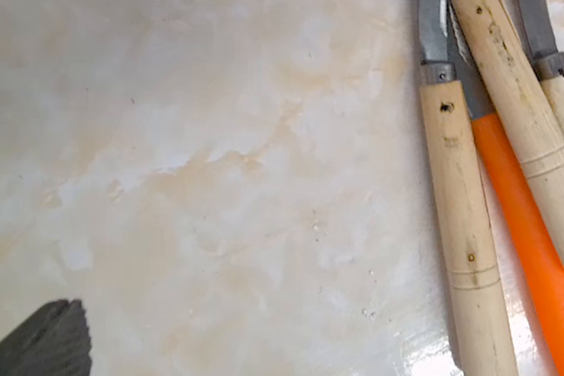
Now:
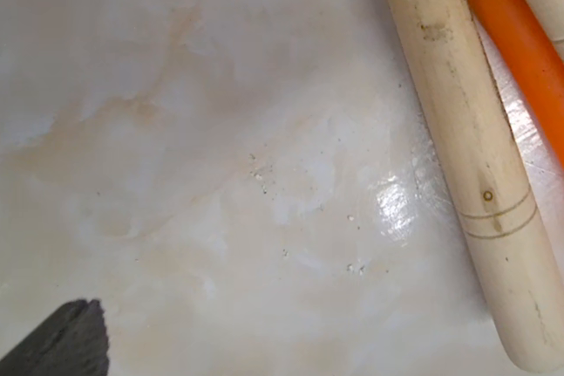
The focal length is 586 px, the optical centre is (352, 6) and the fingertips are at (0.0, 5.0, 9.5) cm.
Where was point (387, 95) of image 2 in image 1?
[411, 187]
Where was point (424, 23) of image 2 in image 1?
[446, 136]
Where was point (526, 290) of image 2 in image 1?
[489, 332]
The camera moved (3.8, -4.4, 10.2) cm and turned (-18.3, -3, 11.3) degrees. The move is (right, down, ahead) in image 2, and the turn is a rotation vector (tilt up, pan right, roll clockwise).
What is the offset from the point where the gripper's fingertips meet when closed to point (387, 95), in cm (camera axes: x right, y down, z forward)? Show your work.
In image 1: (411, 187)
Lens distortion: small, but non-square pixels can throw off triangulation
Depth ≈ 18.1 cm
Right of the camera ≈ 1.1 cm
Down from the camera ≈ 2.6 cm
Offset = (right, down, depth) − fingertips = (1.1, 2.6, 18.1) − (0.0, 5.0, 9.5) = (1.1, -2.4, 8.6) cm
Between the fingers? no
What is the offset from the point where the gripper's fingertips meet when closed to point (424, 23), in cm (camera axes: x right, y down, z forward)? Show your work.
In image 1: (446, 136)
Lens distortion: small, but non-square pixels can throw off triangulation
Depth ≈ 15.7 cm
Right of the camera = (x − centre x) × depth ÷ focal length = (424 − 352) × 15.7 ÷ 586 = 1.9 cm
Down from the camera = (y − centre y) × depth ÷ focal length = (23 − 6) × 15.7 ÷ 586 = 0.5 cm
Offset = (right, down, depth) − fingertips = (1.9, 0.5, 15.7) − (0.0, 5.0, 9.5) = (1.9, -4.5, 6.2) cm
Between the fingers? no
